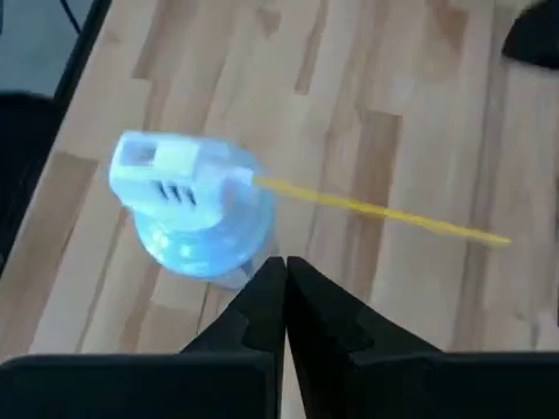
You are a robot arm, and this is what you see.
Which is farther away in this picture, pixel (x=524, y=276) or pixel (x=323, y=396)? pixel (x=524, y=276)
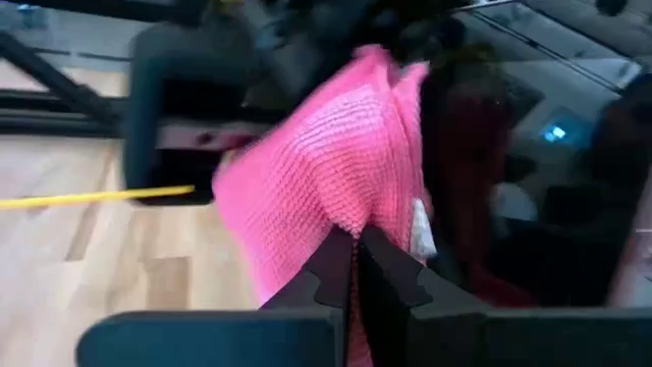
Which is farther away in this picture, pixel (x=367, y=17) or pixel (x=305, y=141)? pixel (x=367, y=17)
